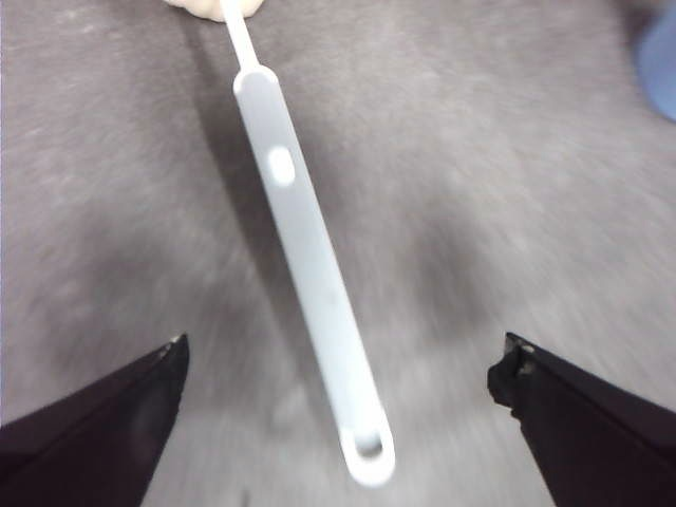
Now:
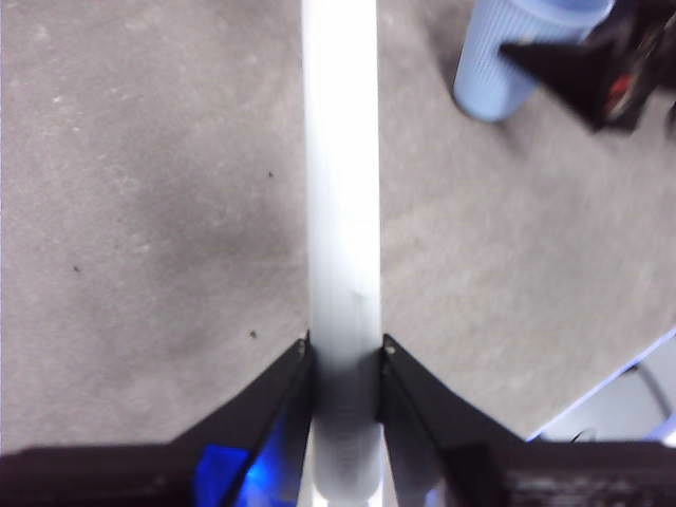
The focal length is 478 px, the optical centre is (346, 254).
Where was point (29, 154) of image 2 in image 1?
out of view
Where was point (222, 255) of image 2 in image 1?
[216, 334]
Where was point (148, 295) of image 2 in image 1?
hidden
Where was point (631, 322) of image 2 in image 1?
out of view
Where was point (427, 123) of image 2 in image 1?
[592, 134]
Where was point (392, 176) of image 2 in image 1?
[522, 224]
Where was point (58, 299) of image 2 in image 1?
out of view
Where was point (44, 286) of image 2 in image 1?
out of view
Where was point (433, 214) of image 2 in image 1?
[584, 302]
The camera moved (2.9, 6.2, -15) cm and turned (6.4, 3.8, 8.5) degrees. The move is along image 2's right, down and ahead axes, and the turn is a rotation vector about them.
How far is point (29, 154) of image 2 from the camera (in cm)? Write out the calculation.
Match in image 1: out of view, so can't triangulate
Depth ≈ 34.2 cm
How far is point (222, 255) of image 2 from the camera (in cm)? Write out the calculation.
Match in image 1: (216, 334)
Lens distortion: small
With the camera's turn undone = (216, 334) rotated by (-6.4, -3.8, -8.5) degrees = (195, 414)
Disparity in y = 414 − 255 = 159 px
Pixels from centre = 414 − 254 = 160 px
Depth = (focal length × move down − pixels from centre × move ahead) ÷ disparity = (478 × 6.2 − 160 × (-15)) ÷ 159 = (2963.6 − (-2400)) ÷ 159 = 5363.6 ÷ 159 = 33.7 cm
